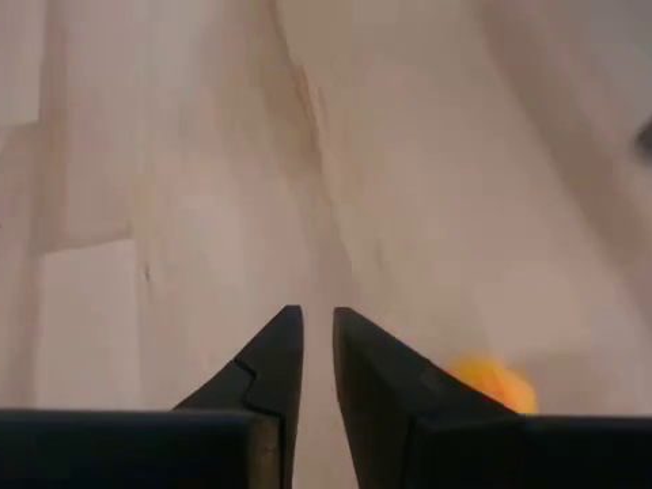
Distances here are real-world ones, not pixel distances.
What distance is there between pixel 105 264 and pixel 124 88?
103 millimetres

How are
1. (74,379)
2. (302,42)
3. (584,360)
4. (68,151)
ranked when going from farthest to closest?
(302,42)
(68,151)
(584,360)
(74,379)

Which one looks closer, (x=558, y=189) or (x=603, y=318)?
(x=603, y=318)

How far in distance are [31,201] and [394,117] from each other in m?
0.18

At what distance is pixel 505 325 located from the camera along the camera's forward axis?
18.8 cm

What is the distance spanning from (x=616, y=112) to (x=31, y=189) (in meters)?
0.30

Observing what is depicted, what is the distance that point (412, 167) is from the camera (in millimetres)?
219

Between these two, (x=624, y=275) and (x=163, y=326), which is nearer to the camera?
(x=163, y=326)

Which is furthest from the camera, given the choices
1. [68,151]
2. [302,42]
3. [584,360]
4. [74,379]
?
[302,42]

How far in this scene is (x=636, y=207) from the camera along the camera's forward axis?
0.718 ft

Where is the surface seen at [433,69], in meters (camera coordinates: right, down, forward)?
(0.059, -0.096, 0.249)

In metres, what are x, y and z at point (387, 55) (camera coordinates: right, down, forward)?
(0.034, -0.107, 0.252)

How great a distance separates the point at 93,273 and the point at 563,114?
245mm

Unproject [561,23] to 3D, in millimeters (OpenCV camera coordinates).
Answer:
(138, -130, 272)

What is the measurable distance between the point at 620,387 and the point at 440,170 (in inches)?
4.55

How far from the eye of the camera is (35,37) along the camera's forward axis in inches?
9.50

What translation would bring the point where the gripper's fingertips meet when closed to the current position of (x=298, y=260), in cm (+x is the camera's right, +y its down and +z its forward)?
(-1.2, -1.2, 8.4)

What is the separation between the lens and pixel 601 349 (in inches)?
7.37

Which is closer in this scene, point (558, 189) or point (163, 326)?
point (163, 326)

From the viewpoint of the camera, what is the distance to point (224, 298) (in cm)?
18.3

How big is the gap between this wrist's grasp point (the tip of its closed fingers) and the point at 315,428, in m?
0.07

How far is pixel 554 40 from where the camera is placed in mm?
266

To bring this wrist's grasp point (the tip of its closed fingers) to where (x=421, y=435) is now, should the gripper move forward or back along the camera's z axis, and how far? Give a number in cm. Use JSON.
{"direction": "back", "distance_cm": 5.3}

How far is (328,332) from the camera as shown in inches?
7.12

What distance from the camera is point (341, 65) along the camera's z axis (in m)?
0.25

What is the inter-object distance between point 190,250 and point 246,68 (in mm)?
113

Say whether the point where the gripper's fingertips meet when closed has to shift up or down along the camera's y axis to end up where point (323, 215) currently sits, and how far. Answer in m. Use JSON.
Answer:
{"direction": "up", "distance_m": 0.033}
